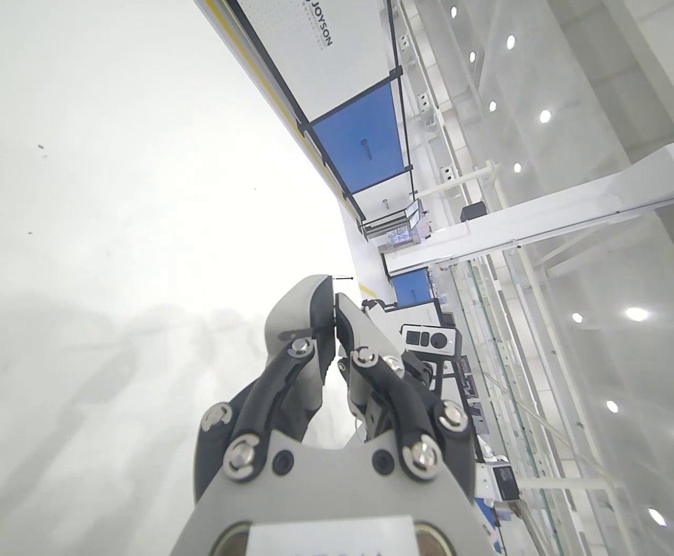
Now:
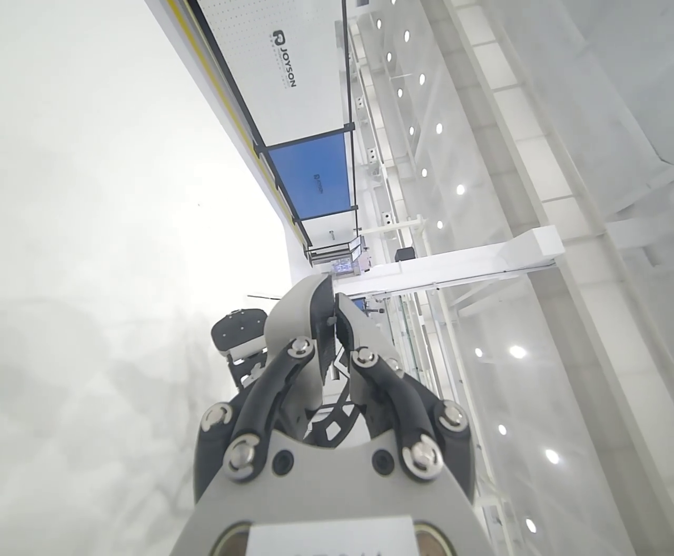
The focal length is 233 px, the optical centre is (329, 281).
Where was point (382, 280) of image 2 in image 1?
[446, 245]
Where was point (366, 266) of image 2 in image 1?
[426, 233]
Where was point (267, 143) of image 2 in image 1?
[310, 118]
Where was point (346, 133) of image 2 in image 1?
[393, 82]
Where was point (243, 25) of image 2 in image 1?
out of view
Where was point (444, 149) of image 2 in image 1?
[519, 69]
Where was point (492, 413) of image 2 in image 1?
[598, 387]
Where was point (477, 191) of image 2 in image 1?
[571, 112]
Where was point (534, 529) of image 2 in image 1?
[661, 521]
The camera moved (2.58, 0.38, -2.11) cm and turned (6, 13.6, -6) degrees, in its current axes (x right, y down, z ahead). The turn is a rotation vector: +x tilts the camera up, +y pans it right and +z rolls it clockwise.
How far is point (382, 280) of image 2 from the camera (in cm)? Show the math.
Match in image 1: (446, 245)
Lens distortion: small
Corrected for the turn = (446, 245) rotated by (-6, -13.6, 6) degrees = (384, 280)
Parallax in x = 384 - 382 = 2 px, too small to triangulate
Estimated depth ≈ 316.4 cm
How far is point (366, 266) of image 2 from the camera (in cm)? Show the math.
Match in image 1: (426, 233)
Lens distortion: small
Corrected for the turn = (426, 233) rotated by (-6, -13.6, 6) degrees = (368, 267)
Parallax in x = 368 - 366 = 2 px, too small to triangulate
Estimated depth ≈ 337.8 cm
